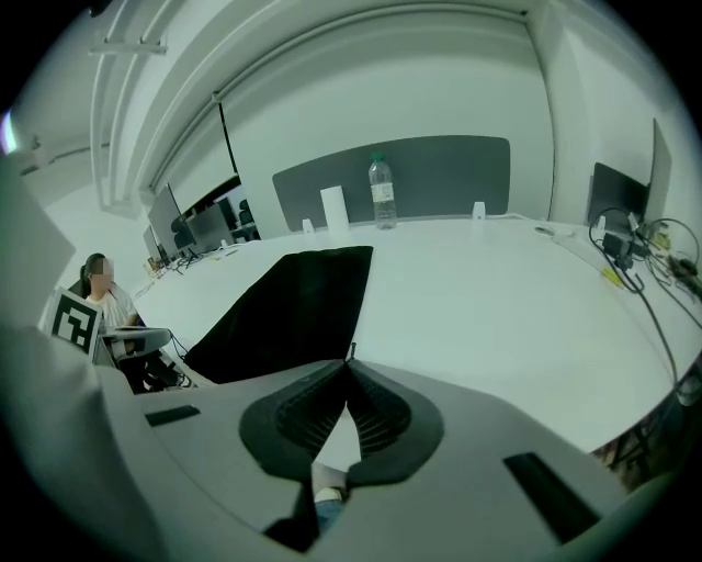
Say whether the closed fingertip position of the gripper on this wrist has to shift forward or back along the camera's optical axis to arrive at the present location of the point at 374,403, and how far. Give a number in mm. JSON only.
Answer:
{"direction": "back", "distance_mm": 30}

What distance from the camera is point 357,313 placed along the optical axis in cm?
23.0

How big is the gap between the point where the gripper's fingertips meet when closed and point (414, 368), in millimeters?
93

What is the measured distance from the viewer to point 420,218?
502 millimetres

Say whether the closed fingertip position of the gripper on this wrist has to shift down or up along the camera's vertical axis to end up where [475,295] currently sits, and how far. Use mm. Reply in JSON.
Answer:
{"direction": "up", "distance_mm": 28}

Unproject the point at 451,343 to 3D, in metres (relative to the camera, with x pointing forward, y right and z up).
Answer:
(0.161, 0.114, -0.072)

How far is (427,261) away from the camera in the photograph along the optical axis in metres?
0.302

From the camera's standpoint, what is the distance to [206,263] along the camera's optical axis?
681mm

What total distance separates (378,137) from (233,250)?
2.837 ft

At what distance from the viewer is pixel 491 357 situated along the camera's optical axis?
132 mm

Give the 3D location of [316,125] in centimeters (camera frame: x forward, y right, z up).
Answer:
(60.8, -15.6, 72.0)

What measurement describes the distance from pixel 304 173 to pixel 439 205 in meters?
0.462

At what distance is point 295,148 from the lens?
2.272 feet

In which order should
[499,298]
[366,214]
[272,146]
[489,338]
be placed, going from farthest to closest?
[272,146], [366,214], [499,298], [489,338]

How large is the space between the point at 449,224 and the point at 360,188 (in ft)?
0.979

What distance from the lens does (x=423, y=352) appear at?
0.161 m

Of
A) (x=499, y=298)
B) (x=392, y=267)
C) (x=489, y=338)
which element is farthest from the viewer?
(x=392, y=267)

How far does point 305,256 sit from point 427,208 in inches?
15.79

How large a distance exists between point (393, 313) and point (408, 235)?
281 millimetres

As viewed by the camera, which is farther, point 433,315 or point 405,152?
point 405,152

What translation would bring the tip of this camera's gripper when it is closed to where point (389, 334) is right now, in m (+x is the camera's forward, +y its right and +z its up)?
(0.085, 0.056, -0.015)

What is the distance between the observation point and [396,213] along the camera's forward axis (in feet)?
1.550

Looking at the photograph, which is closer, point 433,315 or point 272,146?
point 433,315

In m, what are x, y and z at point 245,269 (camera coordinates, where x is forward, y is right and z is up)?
(0.471, -0.328, 0.028)

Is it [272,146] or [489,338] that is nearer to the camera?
[489,338]

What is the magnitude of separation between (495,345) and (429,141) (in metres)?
0.516

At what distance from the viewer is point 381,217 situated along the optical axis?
1.570ft
